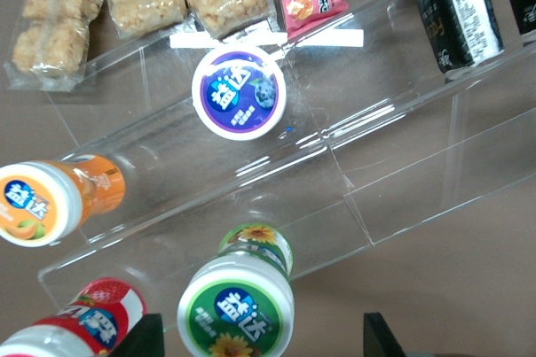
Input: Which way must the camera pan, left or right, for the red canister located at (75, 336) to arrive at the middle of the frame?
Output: left
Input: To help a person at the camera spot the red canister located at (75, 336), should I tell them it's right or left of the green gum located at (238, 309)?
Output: left
